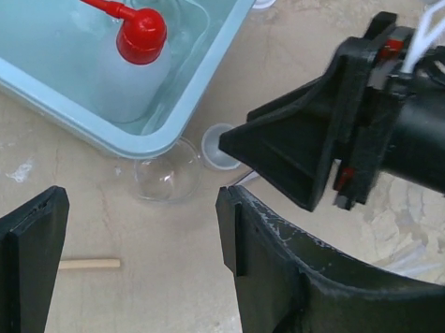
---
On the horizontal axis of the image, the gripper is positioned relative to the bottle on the right.
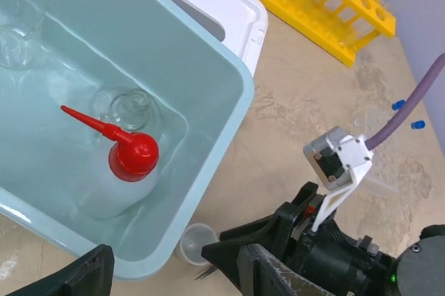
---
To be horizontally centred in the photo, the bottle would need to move right.
